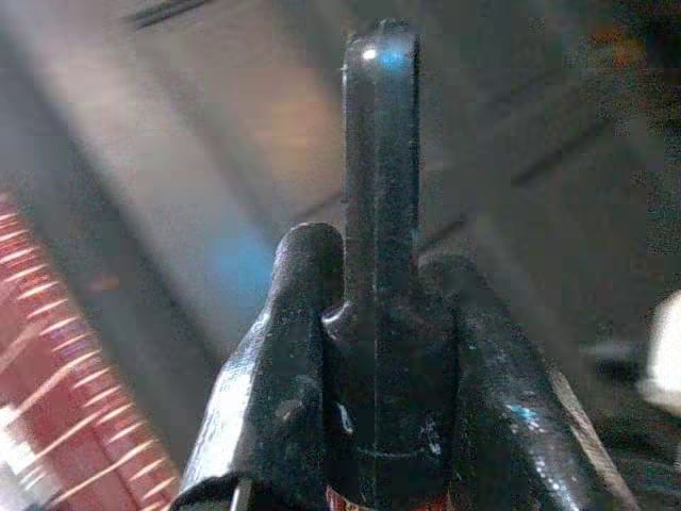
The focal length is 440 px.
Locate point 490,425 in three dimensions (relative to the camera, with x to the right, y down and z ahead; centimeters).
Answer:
(2.0, 2.4, 6.0)

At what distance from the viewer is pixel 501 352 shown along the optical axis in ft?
0.21

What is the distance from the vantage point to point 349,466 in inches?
2.78

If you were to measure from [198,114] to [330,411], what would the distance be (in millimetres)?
577

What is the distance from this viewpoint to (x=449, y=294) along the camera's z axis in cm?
6.8

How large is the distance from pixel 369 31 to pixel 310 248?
3.9 cm

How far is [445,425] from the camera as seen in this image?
68 mm

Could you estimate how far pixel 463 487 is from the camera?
0.07 metres

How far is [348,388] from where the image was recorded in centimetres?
6.8

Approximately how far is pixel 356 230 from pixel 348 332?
0.02m

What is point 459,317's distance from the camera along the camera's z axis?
0.07 meters

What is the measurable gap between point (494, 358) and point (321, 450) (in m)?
0.03

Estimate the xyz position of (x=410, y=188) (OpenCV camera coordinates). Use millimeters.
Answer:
(10, -10, 63)

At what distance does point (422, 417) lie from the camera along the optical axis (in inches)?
2.50

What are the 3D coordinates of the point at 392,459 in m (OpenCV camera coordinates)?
(0.007, 0.032, 0.067)

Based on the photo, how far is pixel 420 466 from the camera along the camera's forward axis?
0.07m
